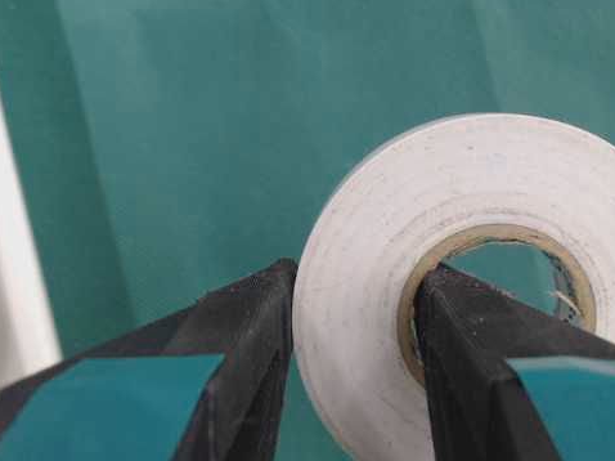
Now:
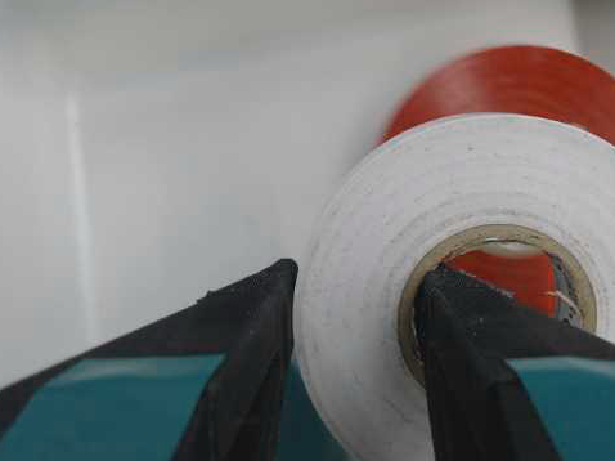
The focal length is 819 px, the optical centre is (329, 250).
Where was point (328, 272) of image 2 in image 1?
moved
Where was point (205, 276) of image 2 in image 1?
out of view
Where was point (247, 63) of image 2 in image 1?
out of view
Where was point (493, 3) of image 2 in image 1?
out of view
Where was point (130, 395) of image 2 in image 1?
on the gripper
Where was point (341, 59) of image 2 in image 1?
out of view
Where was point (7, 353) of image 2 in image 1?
out of view
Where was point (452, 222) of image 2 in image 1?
moved
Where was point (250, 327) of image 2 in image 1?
on the gripper
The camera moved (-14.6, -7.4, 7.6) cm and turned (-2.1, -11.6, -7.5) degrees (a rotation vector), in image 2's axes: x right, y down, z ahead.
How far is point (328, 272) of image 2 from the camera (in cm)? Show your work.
In image 1: it moved, so can't triangulate
Depth by eye ~ 14.6 cm
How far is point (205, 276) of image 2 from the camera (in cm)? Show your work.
In image 1: out of view, so can't triangulate
Depth by eye ~ 24.9 cm
